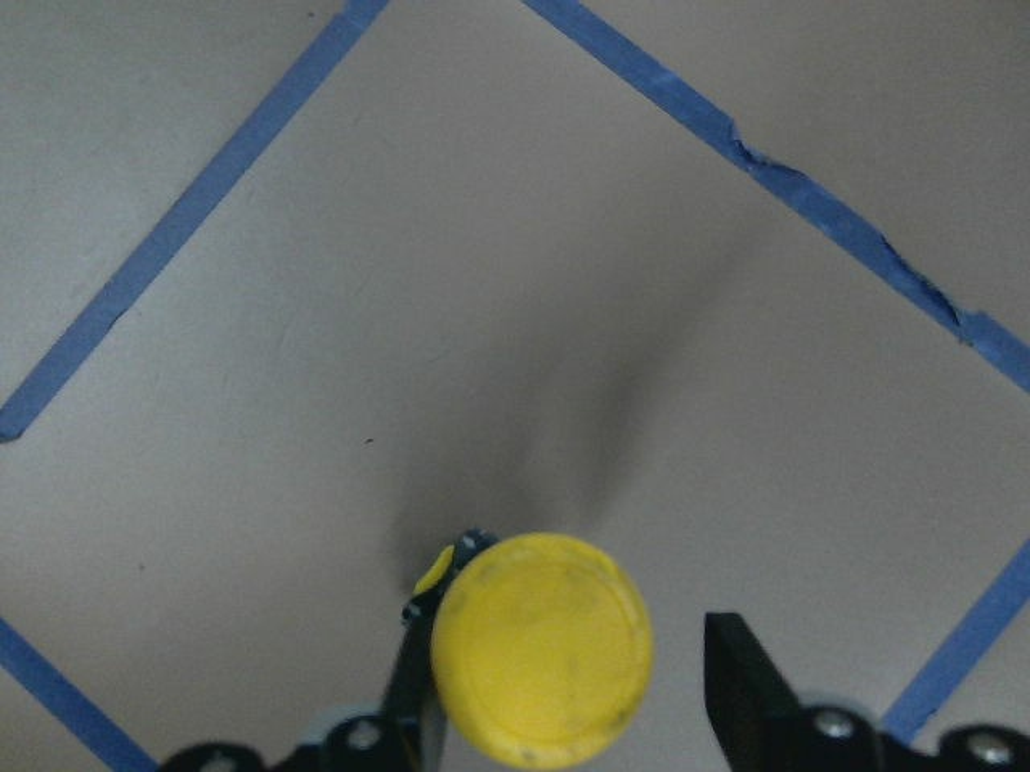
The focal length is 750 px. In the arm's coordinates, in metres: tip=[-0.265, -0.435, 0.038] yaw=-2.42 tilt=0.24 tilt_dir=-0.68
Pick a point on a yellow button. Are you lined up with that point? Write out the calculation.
Yellow button: pixel (541, 631)
Going straight down, the gripper lands at: (573, 655)
Offset right in the picture ≈ -0.006 m
Offset up in the picture ≈ 0.011 m
Picture right, in the arm's axes = (cos(yaw), sin(yaw)) = (cos(-2.42), sin(-2.42)) = (-0.751, -0.661)
Picture up, in the arm's axes = (-sin(yaw), cos(yaw)) = (0.661, -0.751)
Move = offset right · picture right + offset up · picture up = -0.006 · (-0.751, -0.661) + 0.011 · (0.661, -0.751) = (0.012, -0.004) m
Goal = tip + move = (-0.265, -0.435) + (0.012, -0.004) = (-0.253, -0.439) m
Distance to move = √(0.012² + (-0.004)²) = 0.013 m
Lined up (within 0.02 m)? 0.013 < 0.02, so yes
